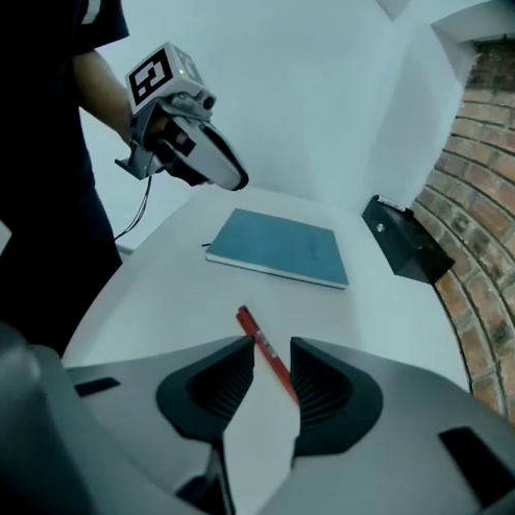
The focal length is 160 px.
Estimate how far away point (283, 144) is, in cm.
36.5
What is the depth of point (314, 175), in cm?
41.1
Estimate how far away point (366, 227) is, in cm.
39.4
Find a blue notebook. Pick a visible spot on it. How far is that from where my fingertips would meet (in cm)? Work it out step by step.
Where the fingertips would meet: pixel (262, 335), depth ~ 10.7 cm
Blue notebook: pixel (255, 242), depth ~ 24.6 cm
Forward = object depth - fingertip depth = 24.6 - 10.7 = 13.9 cm
Right of the fingertips ~ -1.8 cm
Down from the fingertips ~ -8.4 cm
Total distance = sqrt(forward**2 + right**2 + down**2) = sqrt(13.9**2 + (-1.8)**2 + (-8.4)**2) = 16.3 cm
